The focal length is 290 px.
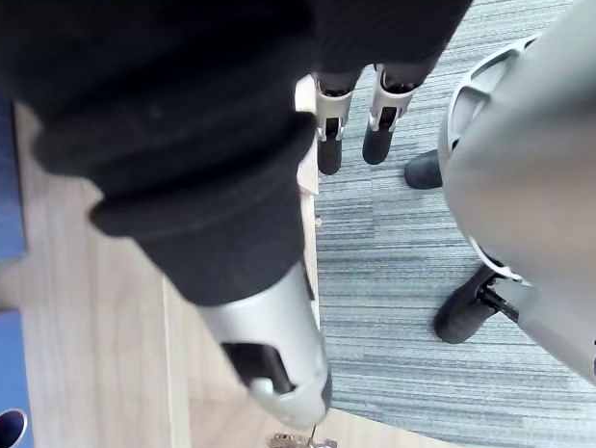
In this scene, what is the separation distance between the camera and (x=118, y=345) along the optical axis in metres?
0.169

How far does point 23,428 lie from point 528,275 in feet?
1.108

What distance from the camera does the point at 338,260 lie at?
1.979 feet

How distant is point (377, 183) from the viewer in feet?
1.920

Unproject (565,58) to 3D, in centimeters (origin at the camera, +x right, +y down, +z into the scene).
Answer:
(12.2, -7.6, 13.9)

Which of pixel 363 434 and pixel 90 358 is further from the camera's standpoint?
pixel 363 434

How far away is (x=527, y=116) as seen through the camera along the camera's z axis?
15.2 centimetres

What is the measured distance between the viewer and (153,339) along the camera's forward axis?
6.46 inches

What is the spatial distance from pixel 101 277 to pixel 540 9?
0.759 meters

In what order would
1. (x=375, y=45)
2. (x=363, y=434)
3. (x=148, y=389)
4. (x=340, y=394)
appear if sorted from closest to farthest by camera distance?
(x=375, y=45)
(x=148, y=389)
(x=363, y=434)
(x=340, y=394)

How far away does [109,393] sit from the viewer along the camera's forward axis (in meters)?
0.171

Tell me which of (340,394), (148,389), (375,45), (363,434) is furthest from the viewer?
(340,394)

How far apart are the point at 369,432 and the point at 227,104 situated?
0.610 m

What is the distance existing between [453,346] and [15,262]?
2.093ft

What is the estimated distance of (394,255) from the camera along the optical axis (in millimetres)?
579

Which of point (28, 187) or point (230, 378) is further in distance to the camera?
point (230, 378)

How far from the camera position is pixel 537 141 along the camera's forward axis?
142 millimetres

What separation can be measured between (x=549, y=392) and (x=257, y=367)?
27.59 inches

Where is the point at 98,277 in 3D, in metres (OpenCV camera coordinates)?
(-0.120, 0.032, 0.172)

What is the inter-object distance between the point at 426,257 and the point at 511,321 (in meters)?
0.181

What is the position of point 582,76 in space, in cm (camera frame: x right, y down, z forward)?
(11.7, -6.1, 12.5)

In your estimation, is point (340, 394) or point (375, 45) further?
point (340, 394)

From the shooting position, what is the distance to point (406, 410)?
0.574 meters
